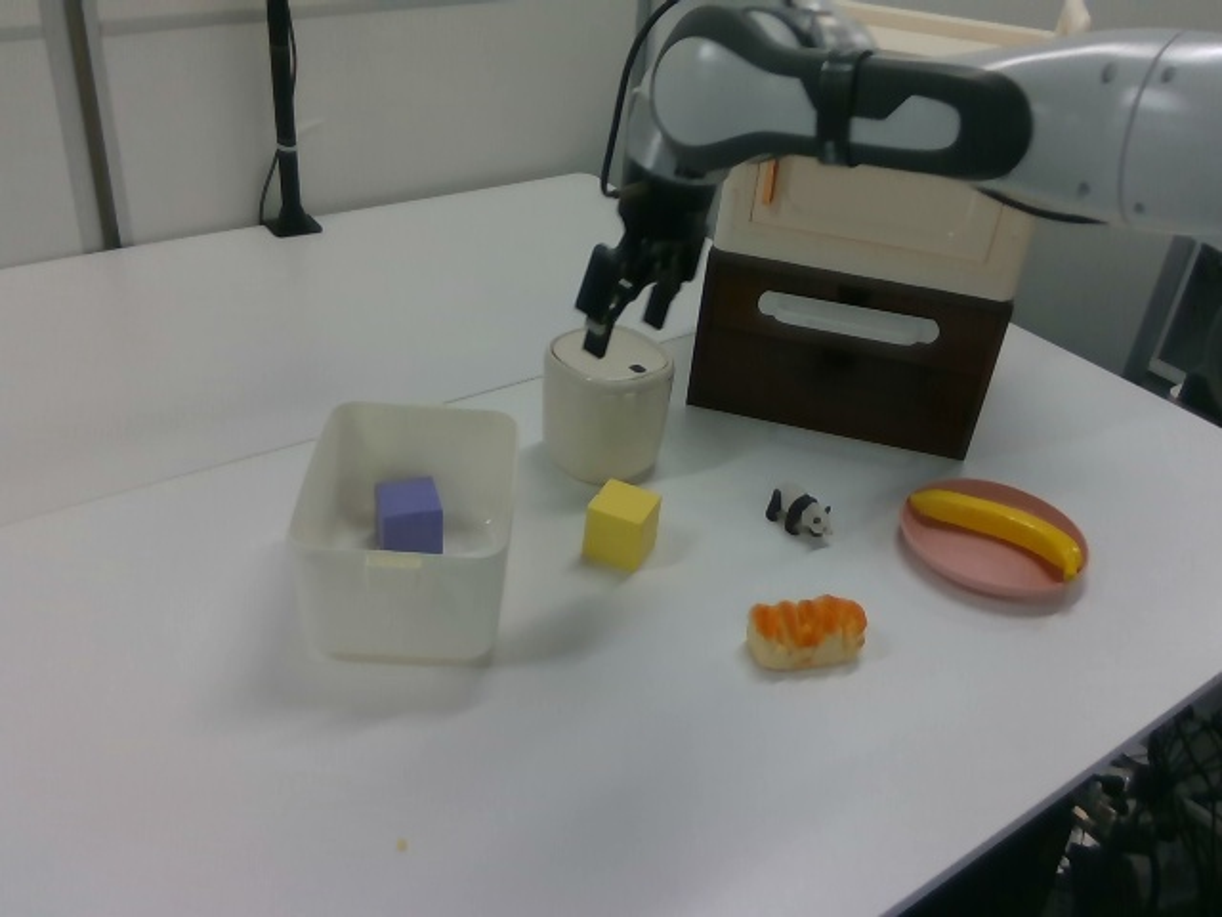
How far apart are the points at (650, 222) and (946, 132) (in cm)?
31.1
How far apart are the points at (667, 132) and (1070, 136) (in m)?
0.253
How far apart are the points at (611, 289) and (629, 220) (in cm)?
5.7
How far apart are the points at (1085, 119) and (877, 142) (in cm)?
11.4
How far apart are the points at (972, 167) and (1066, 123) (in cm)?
5.3
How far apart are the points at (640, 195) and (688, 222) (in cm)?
4.4
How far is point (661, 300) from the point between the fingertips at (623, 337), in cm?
5.1
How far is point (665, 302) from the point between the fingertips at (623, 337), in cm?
5.2
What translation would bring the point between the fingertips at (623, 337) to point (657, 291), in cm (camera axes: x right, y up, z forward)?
3.1, 4.3, 1.4
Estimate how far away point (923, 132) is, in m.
0.671
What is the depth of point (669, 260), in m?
0.988
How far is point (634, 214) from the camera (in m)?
0.934
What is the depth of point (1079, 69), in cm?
64.3
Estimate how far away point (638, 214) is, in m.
0.932
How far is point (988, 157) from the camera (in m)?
0.658
